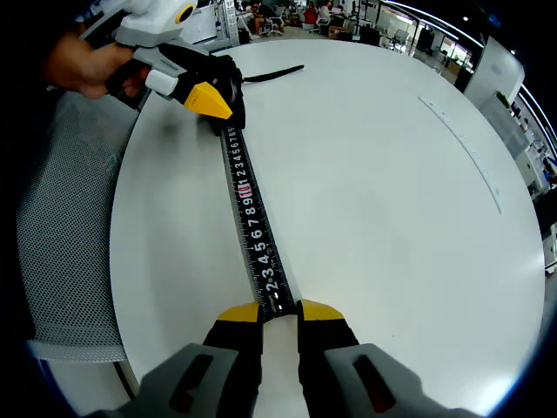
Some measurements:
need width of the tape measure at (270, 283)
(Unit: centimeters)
2.5
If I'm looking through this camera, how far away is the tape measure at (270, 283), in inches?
4.6
